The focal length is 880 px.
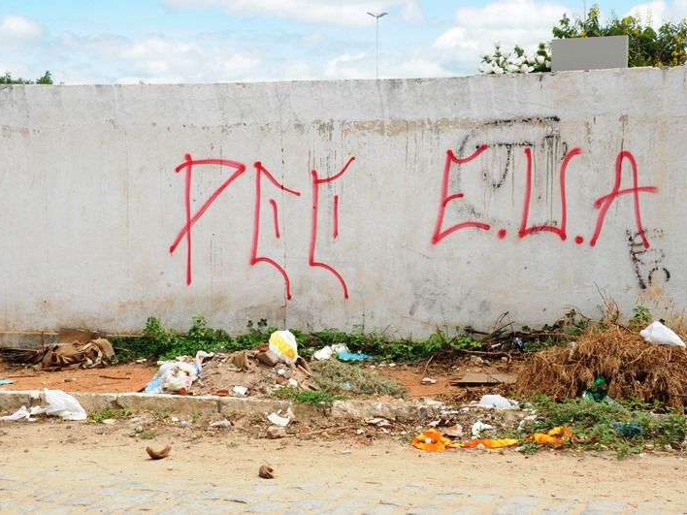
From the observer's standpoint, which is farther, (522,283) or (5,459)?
(522,283)

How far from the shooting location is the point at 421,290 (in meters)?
8.48

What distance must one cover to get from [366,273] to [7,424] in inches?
139

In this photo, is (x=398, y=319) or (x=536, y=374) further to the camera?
(x=398, y=319)

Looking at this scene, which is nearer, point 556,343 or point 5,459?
point 5,459

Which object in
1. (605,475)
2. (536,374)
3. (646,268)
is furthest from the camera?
(646,268)

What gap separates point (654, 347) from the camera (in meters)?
6.27

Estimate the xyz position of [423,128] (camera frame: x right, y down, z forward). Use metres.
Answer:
(0.76, -1.23, 8.38)

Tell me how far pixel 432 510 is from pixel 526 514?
444 millimetres

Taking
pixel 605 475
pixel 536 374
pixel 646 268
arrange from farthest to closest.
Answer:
1. pixel 646 268
2. pixel 536 374
3. pixel 605 475

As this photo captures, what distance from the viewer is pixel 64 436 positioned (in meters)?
6.18

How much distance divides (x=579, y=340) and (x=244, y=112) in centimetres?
398

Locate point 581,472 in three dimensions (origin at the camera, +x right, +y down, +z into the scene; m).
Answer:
(1.32, 1.19, 4.87)

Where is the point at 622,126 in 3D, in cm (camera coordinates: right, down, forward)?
(254, -119, 800)

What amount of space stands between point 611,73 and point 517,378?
308 cm

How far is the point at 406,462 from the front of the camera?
17.3 feet

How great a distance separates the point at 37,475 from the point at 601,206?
211 inches

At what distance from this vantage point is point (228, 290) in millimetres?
8834

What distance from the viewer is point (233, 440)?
19.5 feet

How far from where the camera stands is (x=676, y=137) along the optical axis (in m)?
7.90

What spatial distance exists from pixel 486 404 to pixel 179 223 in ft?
13.1

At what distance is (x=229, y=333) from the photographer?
883 centimetres

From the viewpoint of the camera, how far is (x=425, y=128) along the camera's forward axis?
27.5ft
